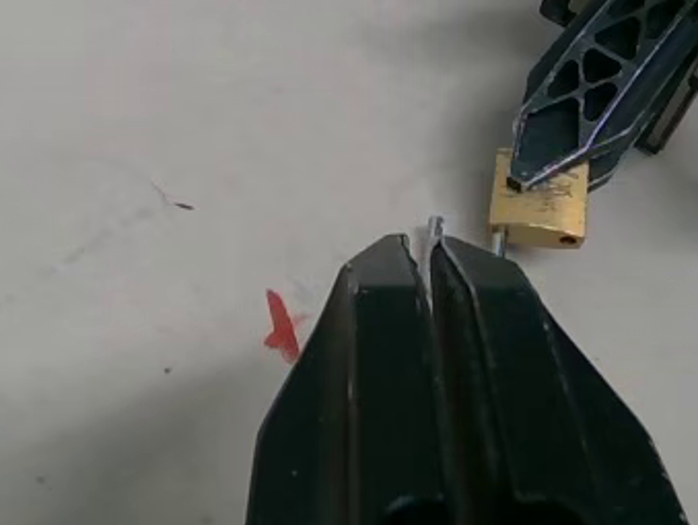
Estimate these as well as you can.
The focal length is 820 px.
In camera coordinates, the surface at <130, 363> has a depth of 14.7 cm.
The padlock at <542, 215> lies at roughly 19.5 cm from the camera.
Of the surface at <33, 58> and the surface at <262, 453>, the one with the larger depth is the surface at <33, 58>.
